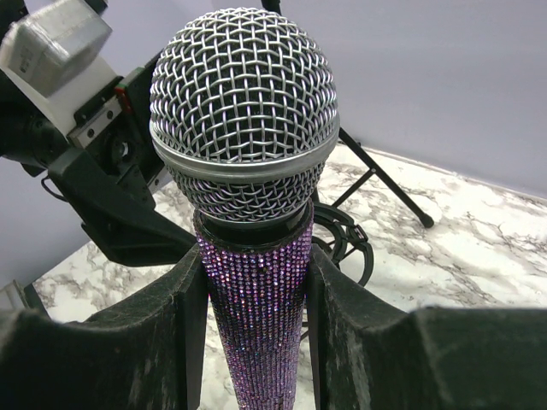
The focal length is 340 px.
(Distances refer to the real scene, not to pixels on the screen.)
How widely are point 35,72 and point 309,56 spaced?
0.170 meters

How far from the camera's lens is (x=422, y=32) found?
1.846ft

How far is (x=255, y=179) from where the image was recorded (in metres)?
0.077

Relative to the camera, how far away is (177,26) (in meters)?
0.798

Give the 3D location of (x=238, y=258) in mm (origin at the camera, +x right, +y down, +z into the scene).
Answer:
(-11, 15, 98)

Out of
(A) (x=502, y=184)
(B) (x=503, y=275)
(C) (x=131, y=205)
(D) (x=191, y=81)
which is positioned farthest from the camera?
(A) (x=502, y=184)

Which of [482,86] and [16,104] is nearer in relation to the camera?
[16,104]

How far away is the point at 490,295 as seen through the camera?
47.6 cm

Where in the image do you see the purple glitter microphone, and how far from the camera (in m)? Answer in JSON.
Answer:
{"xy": [256, 325], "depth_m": 0.116}

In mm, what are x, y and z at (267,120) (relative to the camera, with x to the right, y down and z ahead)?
(-2, -19, 73)

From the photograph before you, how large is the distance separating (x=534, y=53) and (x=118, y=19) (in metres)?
0.763

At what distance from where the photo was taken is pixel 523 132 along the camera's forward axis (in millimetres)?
546

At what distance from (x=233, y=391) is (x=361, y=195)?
0.632 m

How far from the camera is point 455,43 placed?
1.768 feet

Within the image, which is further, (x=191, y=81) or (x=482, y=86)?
(x=482, y=86)

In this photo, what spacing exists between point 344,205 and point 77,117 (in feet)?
1.763

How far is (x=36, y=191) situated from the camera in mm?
705

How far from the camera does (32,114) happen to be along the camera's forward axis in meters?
0.239
